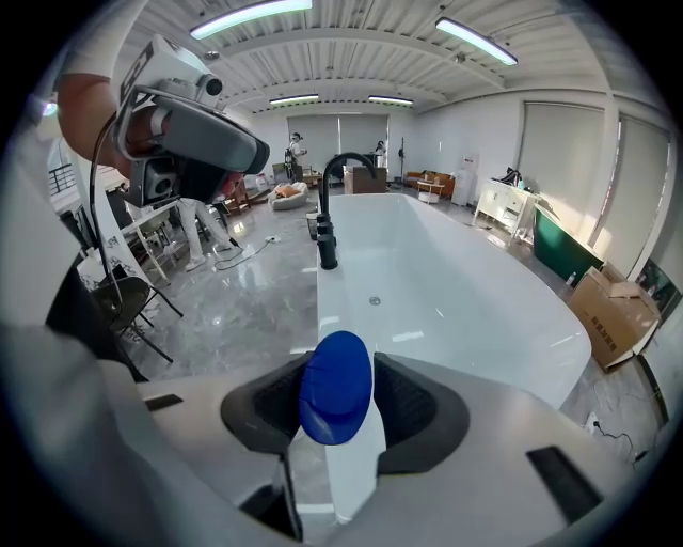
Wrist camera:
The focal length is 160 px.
1. Point to the black faucet. It may not be in the frame, in which case answer 'N/A'.
(326, 229)
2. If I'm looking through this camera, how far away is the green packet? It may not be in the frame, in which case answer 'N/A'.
N/A
3. Depth of the white bathtub at (459, 319) from the viewer? It may not be in the frame, in which case answer 'N/A'.
2.3 ft.
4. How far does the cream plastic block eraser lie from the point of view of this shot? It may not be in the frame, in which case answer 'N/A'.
N/A
